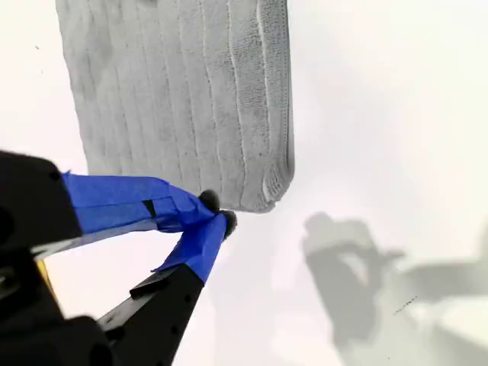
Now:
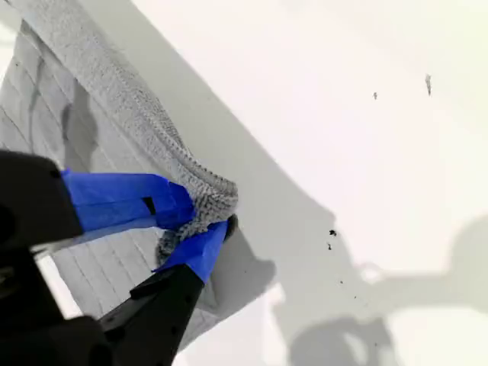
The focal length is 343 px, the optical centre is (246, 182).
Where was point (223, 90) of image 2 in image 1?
out of view
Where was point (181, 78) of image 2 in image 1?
out of view
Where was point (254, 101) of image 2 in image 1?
out of view
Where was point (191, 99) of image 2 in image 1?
out of view
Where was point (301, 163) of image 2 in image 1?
out of view
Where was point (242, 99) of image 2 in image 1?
out of view
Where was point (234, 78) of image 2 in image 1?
out of view
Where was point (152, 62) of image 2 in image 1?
out of view
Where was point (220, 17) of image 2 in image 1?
out of view
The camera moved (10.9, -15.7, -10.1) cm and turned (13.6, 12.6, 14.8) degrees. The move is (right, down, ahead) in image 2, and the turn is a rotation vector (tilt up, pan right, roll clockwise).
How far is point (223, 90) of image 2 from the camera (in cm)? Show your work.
Same point in image 1: out of view, so can't triangulate
Depth by eye ~ 19.6 cm
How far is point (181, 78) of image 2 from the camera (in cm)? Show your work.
Same point in image 1: out of view, so can't triangulate
Depth by eye ~ 20.9 cm
